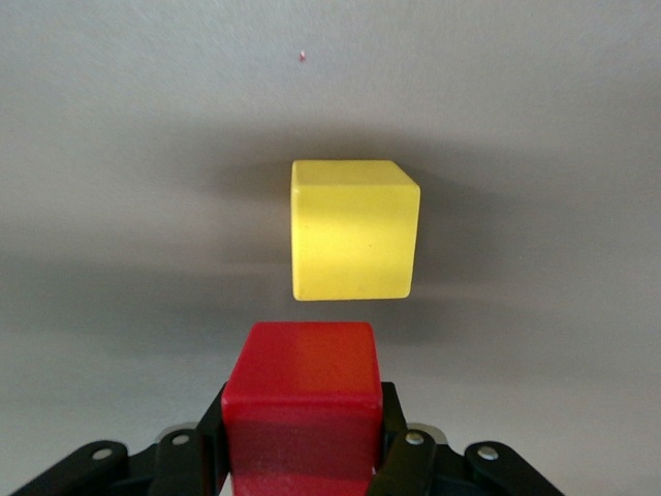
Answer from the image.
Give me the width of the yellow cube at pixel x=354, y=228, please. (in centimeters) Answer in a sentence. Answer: The width across the yellow cube at pixel x=354, y=228 works out to 4.8 cm.
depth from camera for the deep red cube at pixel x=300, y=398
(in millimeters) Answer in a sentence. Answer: The deep red cube at pixel x=300, y=398 has a depth from the camera of 123 mm.
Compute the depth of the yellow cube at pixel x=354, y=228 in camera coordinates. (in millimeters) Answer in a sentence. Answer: The distance from the camera to the yellow cube at pixel x=354, y=228 is 150 mm.
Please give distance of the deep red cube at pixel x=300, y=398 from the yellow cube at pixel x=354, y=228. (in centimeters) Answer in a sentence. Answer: Between the deep red cube at pixel x=300, y=398 and the yellow cube at pixel x=354, y=228, the distance is 6.3 cm.
